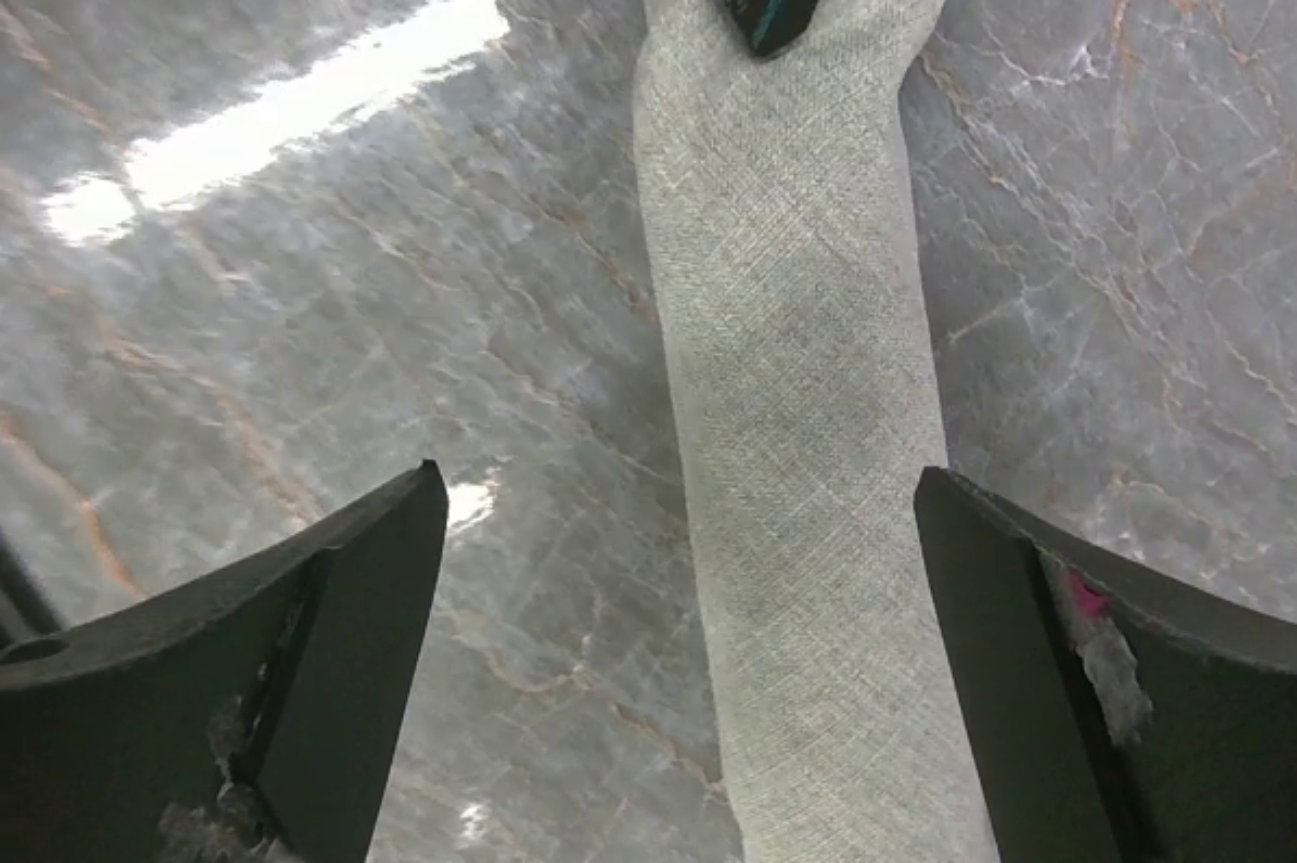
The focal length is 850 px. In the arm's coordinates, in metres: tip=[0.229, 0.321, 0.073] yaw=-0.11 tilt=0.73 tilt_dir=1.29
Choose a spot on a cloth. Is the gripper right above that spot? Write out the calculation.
Cloth: pixel (773, 181)
Going straight down, the gripper lands at: (644, 419)
Error right in the image ≈ 0.024 m
Error up in the image ≈ 0.056 m
Image right, in the arm's axes = (cos(yaw), sin(yaw)) = (cos(-0.11), sin(-0.11)) = (0.994, -0.110)
Image up, in the arm's axes = (-sin(yaw), cos(yaw)) = (0.110, 0.994)
Move = error right · image right + error up · image up = 0.024 · (0.994, -0.110) + 0.056 · (0.110, 0.994) = (0.030, 0.053) m
Goal = tip + move = (0.229, 0.321) + (0.030, 0.053) = (0.259, 0.374) m
Distance to move = √(0.030² + 0.053²) = 0.061 m
Lined up (within 0.02 m)? 0.061 ≥ 0.02, so no
